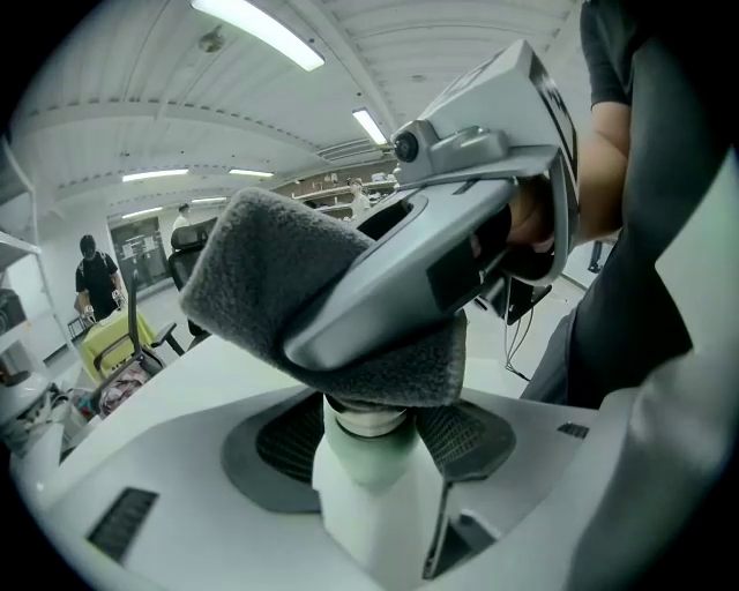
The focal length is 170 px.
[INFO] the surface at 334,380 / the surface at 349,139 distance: 4540mm
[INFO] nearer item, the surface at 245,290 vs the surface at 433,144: The surface at 245,290
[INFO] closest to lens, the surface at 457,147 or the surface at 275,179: The surface at 457,147
